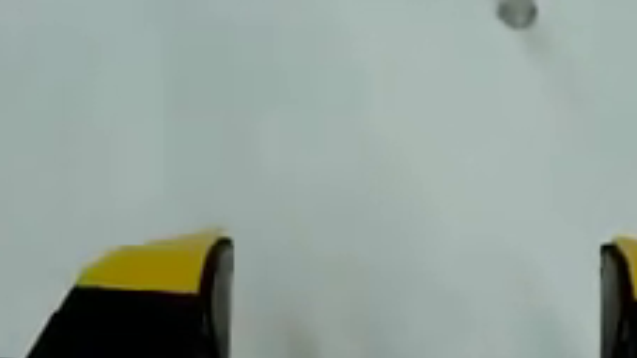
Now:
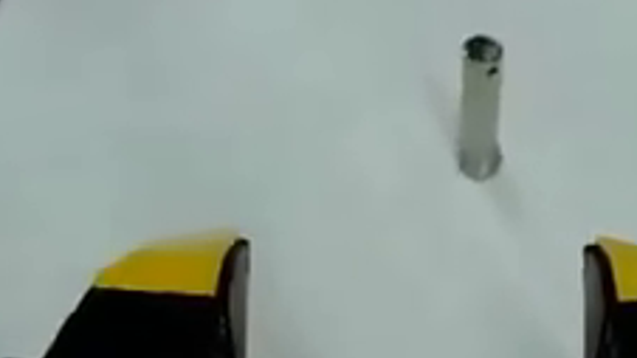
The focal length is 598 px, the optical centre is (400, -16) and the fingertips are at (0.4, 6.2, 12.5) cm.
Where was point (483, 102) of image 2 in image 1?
out of view
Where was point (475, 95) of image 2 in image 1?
out of view
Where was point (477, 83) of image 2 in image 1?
out of view
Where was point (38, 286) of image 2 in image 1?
[102, 149]
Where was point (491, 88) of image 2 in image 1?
out of view
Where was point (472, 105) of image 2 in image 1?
out of view
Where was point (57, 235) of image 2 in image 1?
[119, 99]
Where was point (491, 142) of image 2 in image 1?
[529, 0]
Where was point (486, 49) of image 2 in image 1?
out of view
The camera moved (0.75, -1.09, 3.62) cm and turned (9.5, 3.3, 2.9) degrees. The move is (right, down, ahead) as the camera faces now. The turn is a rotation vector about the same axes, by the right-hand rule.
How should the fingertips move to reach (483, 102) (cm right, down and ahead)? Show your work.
Match in image 1: out of view, so can't triangulate
Depth ≈ 19.9 cm
Right of the camera = (x - centre x) · depth / focal length = (483 - 400) · 19.9 / 598 = 2.8 cm
Down from the camera = (y - centre y) · depth / focal length = (102 - (-16)) · 19.9 / 598 = 3.9 cm
Offset = (right, down, depth) - fingertips = (2.8, 3.9, 19.9) - (0.4, 6.2, 12.5) = (2.4, -2.3, 7.4) cm
Between the fingers? no
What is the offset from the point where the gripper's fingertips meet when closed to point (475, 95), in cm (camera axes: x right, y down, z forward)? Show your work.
Match in image 1: out of view, so can't triangulate
Depth ≈ 19.8 cm
Right of the camera = (x - centre x) · depth / focal length = (475 - 400) · 19.8 / 598 = 2.5 cm
Down from the camera = (y - centre y) · depth / focal length = (95 - (-16)) · 19.8 / 598 = 3.7 cm
Offset = (right, down, depth) - fingertips = (2.5, 3.7, 19.8) - (0.4, 6.2, 12.5) = (2.1, -2.5, 7.3) cm
Between the fingers? no
